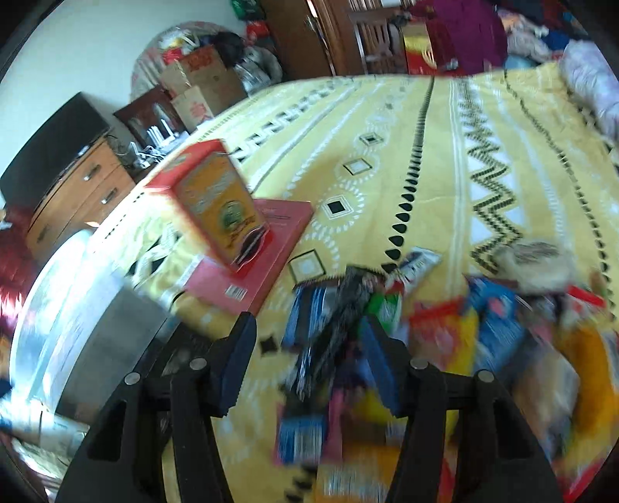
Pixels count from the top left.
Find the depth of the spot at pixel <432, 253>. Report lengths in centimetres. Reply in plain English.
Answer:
The spot at pixel <432, 253> sits 24.0 cm from the camera.
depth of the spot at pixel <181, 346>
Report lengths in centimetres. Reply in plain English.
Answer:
The depth of the spot at pixel <181, 346> is 19.0 cm.
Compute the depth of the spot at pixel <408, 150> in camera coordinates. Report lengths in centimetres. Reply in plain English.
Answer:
The spot at pixel <408, 150> sits 35.8 cm from the camera.
